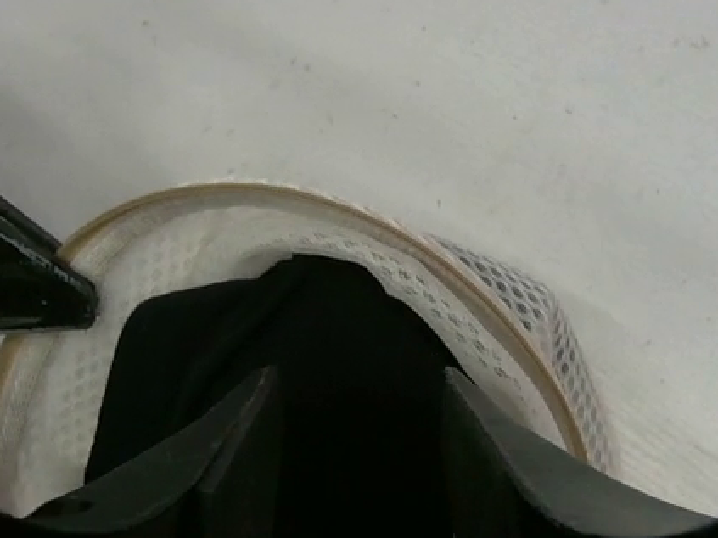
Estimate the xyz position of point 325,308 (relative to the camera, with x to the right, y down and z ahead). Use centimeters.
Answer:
(-0.9, 1.1, 18.2)

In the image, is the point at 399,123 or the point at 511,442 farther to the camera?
the point at 399,123

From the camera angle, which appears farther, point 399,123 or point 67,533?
point 399,123

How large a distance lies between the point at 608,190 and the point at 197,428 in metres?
0.200

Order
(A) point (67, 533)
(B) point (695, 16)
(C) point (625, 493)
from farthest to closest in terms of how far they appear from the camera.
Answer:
(B) point (695, 16)
(C) point (625, 493)
(A) point (67, 533)

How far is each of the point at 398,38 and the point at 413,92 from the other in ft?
0.095

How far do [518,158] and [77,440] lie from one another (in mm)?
188

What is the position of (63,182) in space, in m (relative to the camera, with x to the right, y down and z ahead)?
(-0.140, -0.041, 0.317)

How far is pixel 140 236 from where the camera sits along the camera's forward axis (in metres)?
0.182

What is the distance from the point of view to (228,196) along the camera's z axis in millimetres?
174

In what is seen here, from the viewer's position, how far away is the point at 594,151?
26.0 centimetres

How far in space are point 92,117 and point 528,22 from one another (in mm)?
208

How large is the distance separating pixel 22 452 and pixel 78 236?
0.065 m

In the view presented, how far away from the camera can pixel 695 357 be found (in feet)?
0.751

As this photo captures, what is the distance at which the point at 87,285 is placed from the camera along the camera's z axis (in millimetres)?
180

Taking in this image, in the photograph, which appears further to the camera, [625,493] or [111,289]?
[111,289]

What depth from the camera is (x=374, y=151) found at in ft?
0.928

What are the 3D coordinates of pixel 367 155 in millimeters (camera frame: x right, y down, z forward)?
(4, -48, 283)

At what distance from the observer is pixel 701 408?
22.4 cm

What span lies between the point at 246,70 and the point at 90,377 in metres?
0.175

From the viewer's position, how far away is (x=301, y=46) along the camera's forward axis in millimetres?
308

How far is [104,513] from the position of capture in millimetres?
69

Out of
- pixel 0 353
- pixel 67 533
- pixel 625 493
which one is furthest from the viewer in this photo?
pixel 0 353
